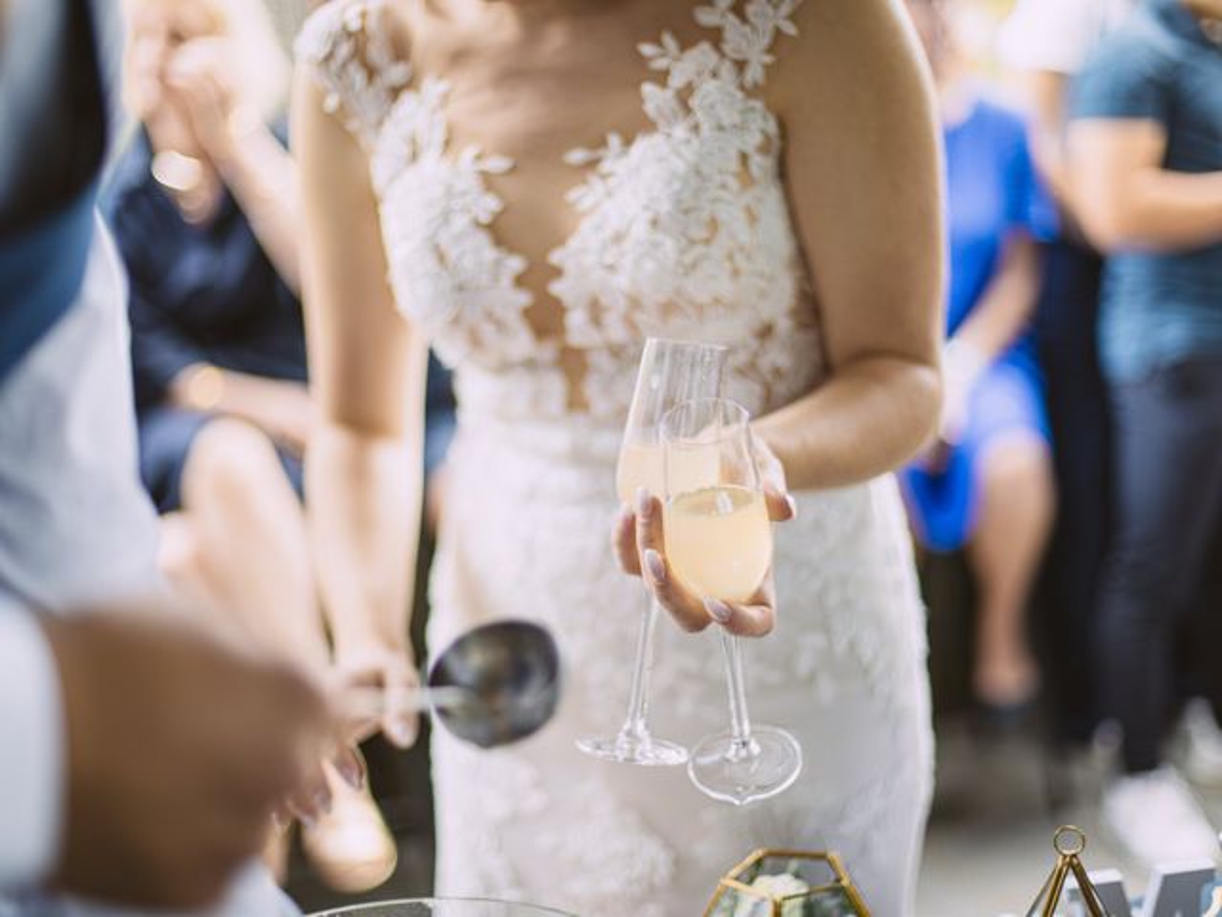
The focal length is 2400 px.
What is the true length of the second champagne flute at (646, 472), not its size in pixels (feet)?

0.7 ft

